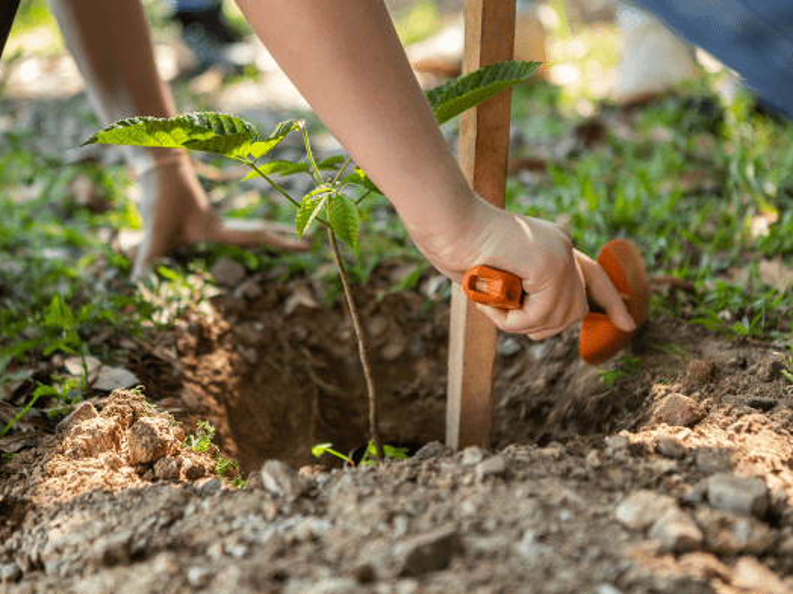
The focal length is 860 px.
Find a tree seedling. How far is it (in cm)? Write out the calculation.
Location: (326, 189)
Endpoints: (90, 139), (539, 62)
Apparent span = √((539 - 90)² + (139 - 62)²) = 456 px
Physical span ≈ 31.0 cm
Distance from the camera = focal length × physical span / apparent span = 860 × 31.0 / 456 = 58.5 cm
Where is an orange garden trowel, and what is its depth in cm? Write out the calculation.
Location: (597, 319)
Endpoints: (465, 290), (649, 301)
Apparent span = √((649 - 465)² + (301 - 290)²) = 184 px
Physical span ≈ 15.4 cm
Distance from the camera = focal length × physical span / apparent span = 860 × 15.4 / 184 = 72.0 cm
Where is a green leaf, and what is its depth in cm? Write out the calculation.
Location: (173, 130)
Endpoints: (83, 142), (251, 124)
Apparent span = √((251 - 83)² + (142 - 124)²) = 169 px
Physical span ≈ 11.0 cm
Distance from the camera = focal length × physical span / apparent span = 860 × 11.0 / 169 = 56.0 cm
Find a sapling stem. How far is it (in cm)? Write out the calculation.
Location: (359, 345)
Endpoints: (332, 230), (383, 457)
Apparent span = √((383 - 332)² + (457 - 230)²) = 233 px
Physical span ≈ 18.7 cm
Distance from the camera = focal length × physical span / apparent span = 860 × 18.7 / 233 = 69.0 cm
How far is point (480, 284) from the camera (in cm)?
59.6
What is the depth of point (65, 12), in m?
0.861
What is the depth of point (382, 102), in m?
0.538
